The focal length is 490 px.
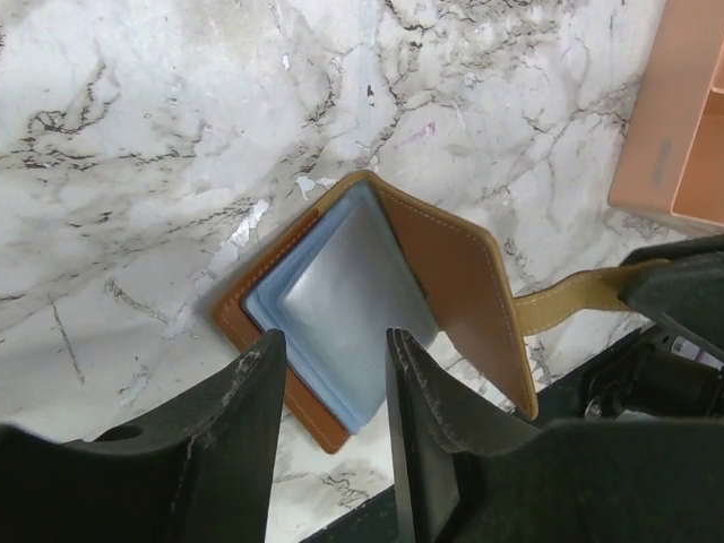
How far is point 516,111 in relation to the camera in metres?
0.259

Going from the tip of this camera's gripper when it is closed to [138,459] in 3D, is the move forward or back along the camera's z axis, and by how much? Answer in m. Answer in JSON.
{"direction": "back", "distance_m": 0.102}

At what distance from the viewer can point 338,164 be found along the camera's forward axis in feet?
0.643

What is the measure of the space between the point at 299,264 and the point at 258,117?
0.180 ft

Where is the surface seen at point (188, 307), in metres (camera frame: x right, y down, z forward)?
(-0.061, 0.013, 0.171)

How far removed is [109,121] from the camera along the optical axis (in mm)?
141

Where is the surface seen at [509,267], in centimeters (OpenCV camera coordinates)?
(8.9, -0.2, 29.5)

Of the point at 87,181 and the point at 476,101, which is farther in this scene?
the point at 476,101

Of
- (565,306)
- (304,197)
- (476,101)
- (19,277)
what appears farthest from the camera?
(476,101)

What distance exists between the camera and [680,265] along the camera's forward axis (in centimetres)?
15.7

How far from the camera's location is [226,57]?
6.21 inches

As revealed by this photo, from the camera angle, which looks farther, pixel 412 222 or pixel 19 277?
pixel 412 222

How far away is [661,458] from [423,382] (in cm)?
6.7

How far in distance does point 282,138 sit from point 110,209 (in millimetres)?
63

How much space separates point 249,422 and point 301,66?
13.1 cm

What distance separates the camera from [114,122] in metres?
0.142

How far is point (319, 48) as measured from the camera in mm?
177

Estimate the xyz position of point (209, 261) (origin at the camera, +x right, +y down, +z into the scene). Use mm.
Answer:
(-54, -3, 172)

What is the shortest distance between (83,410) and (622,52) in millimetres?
353

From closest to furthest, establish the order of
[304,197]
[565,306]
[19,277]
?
[19,277], [565,306], [304,197]

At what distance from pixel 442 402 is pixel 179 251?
0.368 ft

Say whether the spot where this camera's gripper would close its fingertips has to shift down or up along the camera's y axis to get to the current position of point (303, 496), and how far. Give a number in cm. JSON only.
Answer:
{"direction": "down", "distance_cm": 8.7}

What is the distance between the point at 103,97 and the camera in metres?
0.139

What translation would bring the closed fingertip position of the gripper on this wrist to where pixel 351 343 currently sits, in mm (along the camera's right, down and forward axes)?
(3, 10, 60)

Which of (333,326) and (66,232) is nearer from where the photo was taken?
(66,232)

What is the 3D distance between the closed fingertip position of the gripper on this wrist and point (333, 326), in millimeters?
53

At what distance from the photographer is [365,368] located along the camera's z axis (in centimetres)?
21.9
